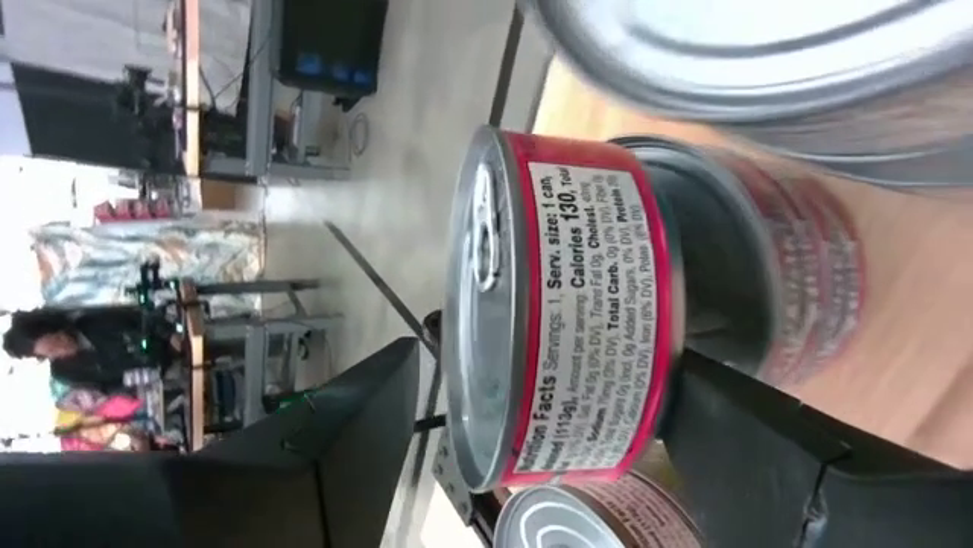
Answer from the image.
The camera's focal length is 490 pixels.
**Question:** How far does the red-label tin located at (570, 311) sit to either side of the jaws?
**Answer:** It comes to 0.4 centimetres to the right.

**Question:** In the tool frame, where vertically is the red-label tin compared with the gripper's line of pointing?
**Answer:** Shift 2.0 centimetres up to line up.

